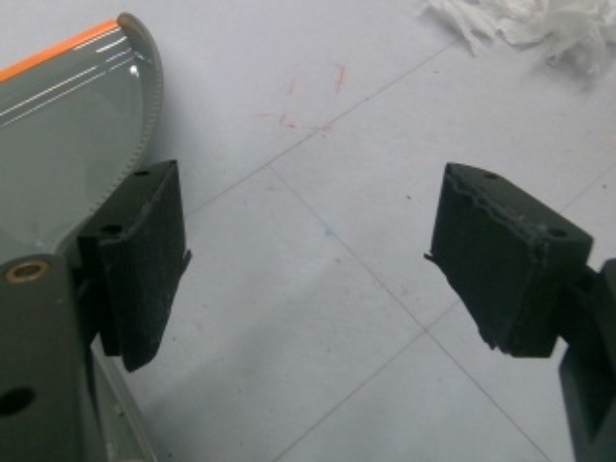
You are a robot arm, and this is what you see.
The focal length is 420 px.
the surface at <131, 351> distance from the surface at <547, 235> (inches)	3.2
depth reading for the surface at <536, 278> (inches)	3.0
the surface at <351, 347> camera distance (inches)	5.7
depth reading for the surface at <133, 93> (inches)	8.0
farther from camera (the surface at <547, 235> vs the surface at <597, 93>)	surface at <597, 93>
the surface at <249, 58> or the surface at <131, 351> farther away	surface at <249, 58>
the surface at <133, 93> to the surface at <351, 347> straight line (inches)	6.3
